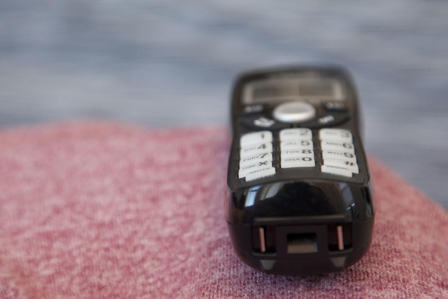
Under 7 inches from the camera, the cordless phone? True or false? False
So which is further, the phone keypad located at (297, 152) or the phone display screen? Reply in plain English. Ranking the phone keypad located at (297, 152) and the phone display screen by depth, the farther comes out as the phone display screen.
Say the depth of the charging contact pin located at (340, 237). Reply in plain English. Seen from the camera, the charging contact pin located at (340, 237) lies at a depth of 8.5 inches.
Depth estimate for the silver round navigation button located at (294, 112), please. Reply in plain English. The distance between the lens and the silver round navigation button located at (294, 112) is 10.7 inches.
How much greater is the camera distance to the surface at (72, 208) than to the surface at (321, 178)? Reply in plain English. The additional distance from the camera to the surface at (72, 208), beyond the surface at (321, 178), is 2.9 inches.
Distance of the cordless phone located at (298, 172) relative to the silver round navigation button located at (294, 112)? Reply in plain English. The actual distance between the silver round navigation button located at (294, 112) and the cordless phone located at (298, 172) is close to 2.1 inches.
Give the 3D distance separating the surface at (72, 208) and the phone keypad located at (297, 152). Reply in plain English. The real-world distance between the surface at (72, 208) and the phone keypad located at (297, 152) is approximately 4.1 inches.
distance from camera to the surface at (368, 202)? Reply in plain English. The surface at (368, 202) lies at roughly 8.7 inches from the camera.
